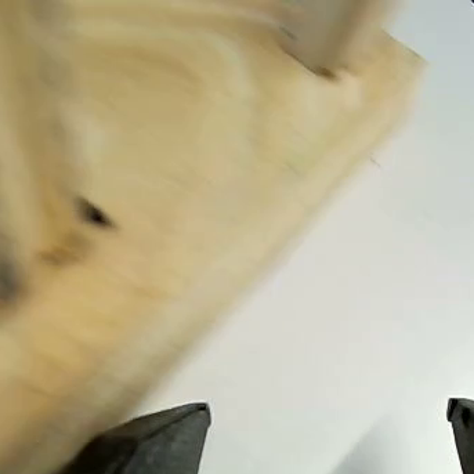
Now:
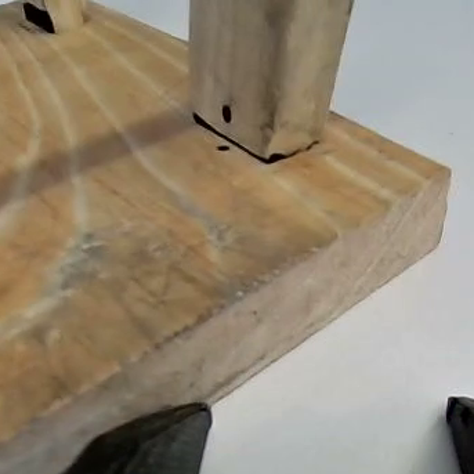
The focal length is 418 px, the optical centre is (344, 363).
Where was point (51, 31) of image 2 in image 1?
out of view
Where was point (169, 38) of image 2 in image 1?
out of view
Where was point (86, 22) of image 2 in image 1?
out of view
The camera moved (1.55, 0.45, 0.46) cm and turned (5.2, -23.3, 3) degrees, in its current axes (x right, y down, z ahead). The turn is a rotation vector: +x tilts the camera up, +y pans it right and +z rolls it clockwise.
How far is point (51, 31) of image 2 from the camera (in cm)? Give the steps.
Match in image 1: out of view, so can't triangulate
Depth by eye ≈ 17.7 cm
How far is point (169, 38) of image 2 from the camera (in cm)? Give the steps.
Match in image 1: out of view, so can't triangulate
Depth by eye ≈ 17.5 cm
